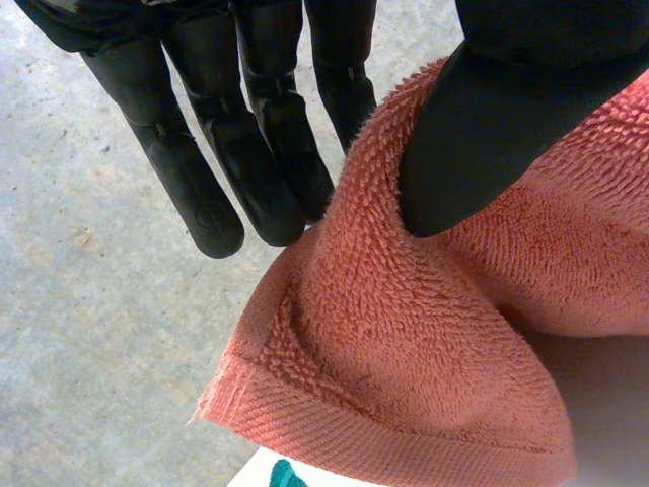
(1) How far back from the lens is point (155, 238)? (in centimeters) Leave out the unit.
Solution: 60.5
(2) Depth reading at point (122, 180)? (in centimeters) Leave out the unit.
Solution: 59.9
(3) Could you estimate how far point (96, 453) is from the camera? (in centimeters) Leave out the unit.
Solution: 55.3
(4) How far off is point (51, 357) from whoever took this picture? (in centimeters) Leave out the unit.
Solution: 54.9
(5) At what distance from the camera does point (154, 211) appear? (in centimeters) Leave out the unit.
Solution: 60.8
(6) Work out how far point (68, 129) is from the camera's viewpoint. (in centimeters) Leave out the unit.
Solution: 58.5
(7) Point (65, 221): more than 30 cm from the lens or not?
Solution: Yes
